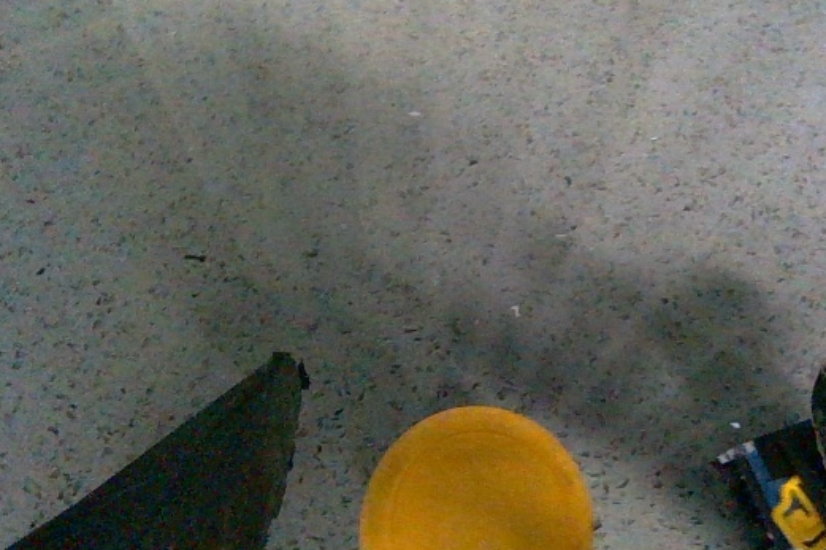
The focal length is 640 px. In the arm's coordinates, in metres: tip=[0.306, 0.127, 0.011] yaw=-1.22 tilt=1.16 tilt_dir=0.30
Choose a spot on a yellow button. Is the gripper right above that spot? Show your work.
Yellow button: pixel (476, 512)
Where the gripper would land: (535, 404)
Error right in the picture: about -0.009 m
Error up in the picture: about -0.019 m
Picture right, in the arm's axes = (cos(yaw), sin(yaw)) = (cos(-1.22), sin(-1.22)) = (0.344, -0.939)
Picture up, in the arm's axes = (-sin(yaw), cos(yaw)) = (0.939, 0.344)
Move = error right * picture right + error up * picture up = -0.009 * (0.344, -0.939) + (-0.019) * (0.939, 0.344) = (-0.021, 0.002) m
New position = tip + move = (0.306, 0.127) + (-0.021, 0.002) = (0.285, 0.129) m
Distance to move = sqrt((-0.021)^2 + 0.002^2) = 0.021 m
Lined up (within 0.02 m)? 0.021 >= 0.02, so no
